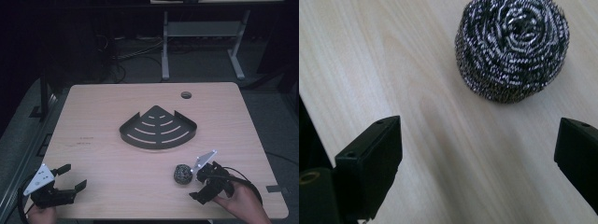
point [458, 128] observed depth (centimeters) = 13.1
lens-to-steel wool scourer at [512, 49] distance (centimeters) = 9.5
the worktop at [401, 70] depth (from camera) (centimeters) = 13.9
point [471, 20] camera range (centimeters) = 10.0
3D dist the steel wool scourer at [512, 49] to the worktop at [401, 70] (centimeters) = 7.6
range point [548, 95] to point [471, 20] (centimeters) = 7.0
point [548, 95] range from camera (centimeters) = 12.9
